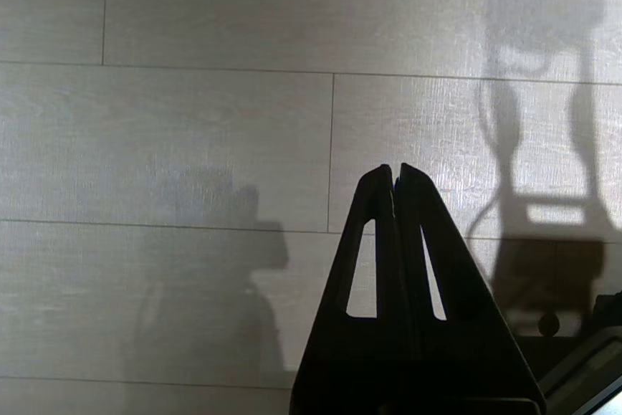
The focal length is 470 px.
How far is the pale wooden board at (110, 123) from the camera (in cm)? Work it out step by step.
Actual size ~ 19.0 cm
Edge pixels: (107, 222), (112, 68)
Apparent size = sqrt((112 - 107)**2 + (222 - 68)**2) = 154 px
Distance = focal length * actual size / apparent size = 470 * 19.0 / 154 = 58.0 cm
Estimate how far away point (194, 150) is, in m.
0.571
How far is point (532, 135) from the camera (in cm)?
56.8
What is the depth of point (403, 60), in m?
0.568
